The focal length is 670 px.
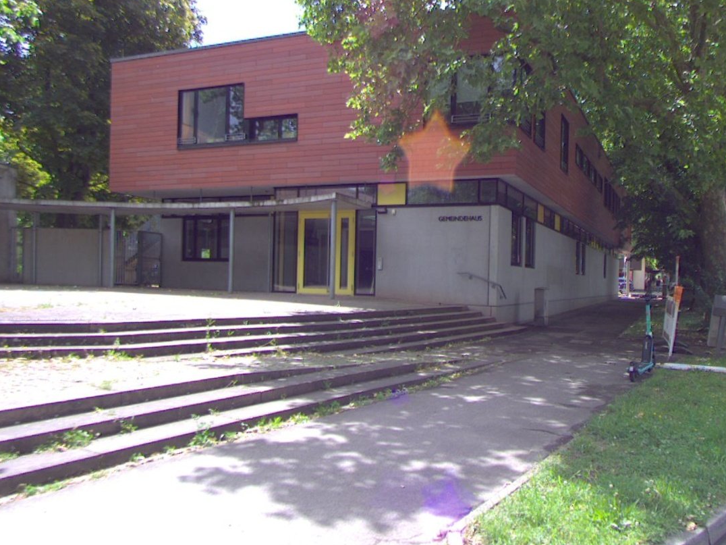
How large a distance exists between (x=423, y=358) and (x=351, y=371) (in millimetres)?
2200

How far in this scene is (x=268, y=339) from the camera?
1003cm

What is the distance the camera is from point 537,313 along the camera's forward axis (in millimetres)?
19688

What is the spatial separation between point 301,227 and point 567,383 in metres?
13.2

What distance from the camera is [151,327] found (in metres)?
9.20

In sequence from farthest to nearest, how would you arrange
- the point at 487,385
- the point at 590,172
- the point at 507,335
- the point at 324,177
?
the point at 590,172
the point at 324,177
the point at 507,335
the point at 487,385

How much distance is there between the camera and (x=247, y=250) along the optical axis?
77.3ft

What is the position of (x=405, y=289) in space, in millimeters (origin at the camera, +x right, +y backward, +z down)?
(1225, -19199, 467)

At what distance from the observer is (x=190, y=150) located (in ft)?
72.1

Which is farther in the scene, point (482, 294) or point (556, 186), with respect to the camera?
point (556, 186)

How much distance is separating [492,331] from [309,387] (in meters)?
8.79

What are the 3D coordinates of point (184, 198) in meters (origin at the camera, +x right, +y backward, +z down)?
(-6.76, -25.79, -2.68)

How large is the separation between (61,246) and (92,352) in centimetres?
1769

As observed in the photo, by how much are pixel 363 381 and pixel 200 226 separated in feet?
66.4

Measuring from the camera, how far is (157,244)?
82.2 ft

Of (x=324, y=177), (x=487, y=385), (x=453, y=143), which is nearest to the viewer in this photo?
(x=487, y=385)

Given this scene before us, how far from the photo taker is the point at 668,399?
7347 millimetres

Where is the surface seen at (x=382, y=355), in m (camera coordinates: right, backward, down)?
(0.31, -10.39, 1.24)

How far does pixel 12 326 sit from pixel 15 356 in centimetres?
87

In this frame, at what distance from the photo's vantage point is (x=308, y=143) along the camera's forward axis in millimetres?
20032

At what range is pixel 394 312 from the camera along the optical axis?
14.6m

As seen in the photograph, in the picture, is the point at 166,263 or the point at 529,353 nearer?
the point at 529,353

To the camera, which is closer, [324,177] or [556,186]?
[324,177]
